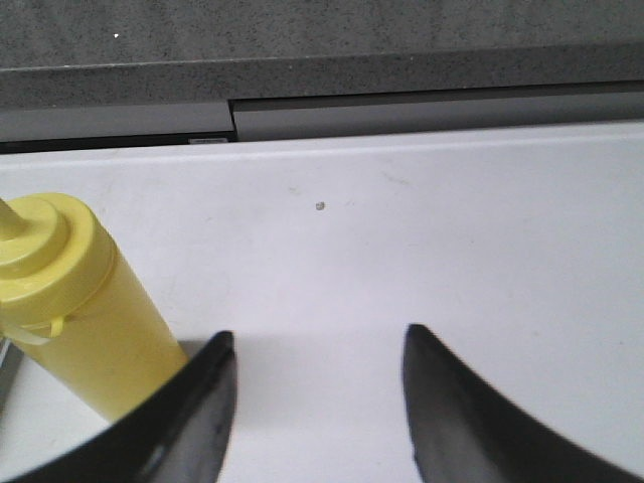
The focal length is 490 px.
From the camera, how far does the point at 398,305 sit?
1.220 feet

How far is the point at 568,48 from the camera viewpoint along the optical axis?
1.367 feet

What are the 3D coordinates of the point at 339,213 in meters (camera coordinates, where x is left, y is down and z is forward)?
(-0.018, -0.014, 0.433)

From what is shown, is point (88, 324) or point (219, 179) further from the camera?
point (219, 179)

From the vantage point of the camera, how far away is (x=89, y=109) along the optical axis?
1.539ft

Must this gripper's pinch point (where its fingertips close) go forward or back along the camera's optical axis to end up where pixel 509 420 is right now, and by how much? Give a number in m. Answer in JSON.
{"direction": "back", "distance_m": 0.038}

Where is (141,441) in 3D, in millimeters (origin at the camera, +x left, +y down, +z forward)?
(28, 33, 78)

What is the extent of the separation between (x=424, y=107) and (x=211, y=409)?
42.1 centimetres

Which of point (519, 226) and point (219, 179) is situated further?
point (219, 179)

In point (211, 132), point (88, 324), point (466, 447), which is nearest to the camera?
point (466, 447)

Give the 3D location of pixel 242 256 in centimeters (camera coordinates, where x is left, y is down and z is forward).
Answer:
(6.3, 2.2, 40.9)

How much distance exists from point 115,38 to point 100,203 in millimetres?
149

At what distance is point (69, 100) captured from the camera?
0.448 m

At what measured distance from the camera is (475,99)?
0.482 meters

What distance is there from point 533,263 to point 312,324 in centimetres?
18.0

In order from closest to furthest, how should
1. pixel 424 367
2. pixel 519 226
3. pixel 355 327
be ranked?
pixel 424 367, pixel 355 327, pixel 519 226

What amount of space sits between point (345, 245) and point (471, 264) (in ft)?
0.331

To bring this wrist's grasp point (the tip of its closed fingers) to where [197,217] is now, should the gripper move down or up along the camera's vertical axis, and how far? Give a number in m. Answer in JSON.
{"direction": "up", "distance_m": 0.043}

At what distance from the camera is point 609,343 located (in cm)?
34.4

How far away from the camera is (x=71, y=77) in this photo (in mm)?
431

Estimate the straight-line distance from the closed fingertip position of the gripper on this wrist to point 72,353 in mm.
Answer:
164

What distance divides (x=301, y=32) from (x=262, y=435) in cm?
33.3

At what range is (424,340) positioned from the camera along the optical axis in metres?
0.253

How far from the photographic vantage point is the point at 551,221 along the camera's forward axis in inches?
16.37

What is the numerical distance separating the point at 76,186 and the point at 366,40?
0.971 ft

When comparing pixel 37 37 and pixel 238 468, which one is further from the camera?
pixel 37 37

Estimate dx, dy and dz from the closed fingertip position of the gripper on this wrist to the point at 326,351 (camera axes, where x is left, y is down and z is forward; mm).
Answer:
(-2, 54, 234)
